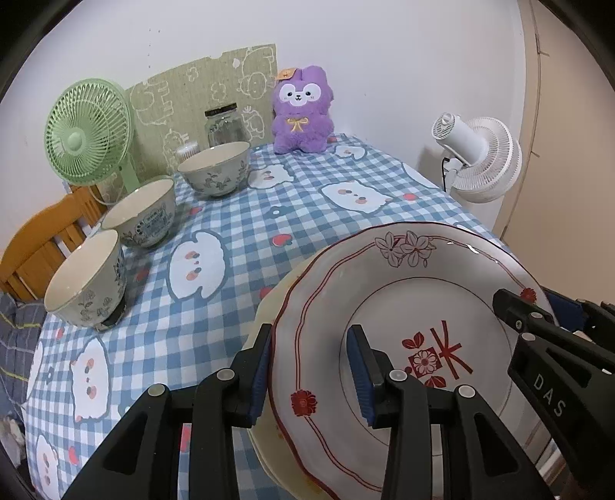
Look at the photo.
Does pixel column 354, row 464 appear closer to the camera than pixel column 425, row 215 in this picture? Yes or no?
Yes
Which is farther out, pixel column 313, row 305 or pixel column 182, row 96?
Pixel column 182, row 96
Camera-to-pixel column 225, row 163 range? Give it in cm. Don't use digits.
Twenty-nine centimetres
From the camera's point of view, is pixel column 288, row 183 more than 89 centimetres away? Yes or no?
No
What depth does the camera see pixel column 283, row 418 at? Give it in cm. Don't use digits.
Eight centimetres
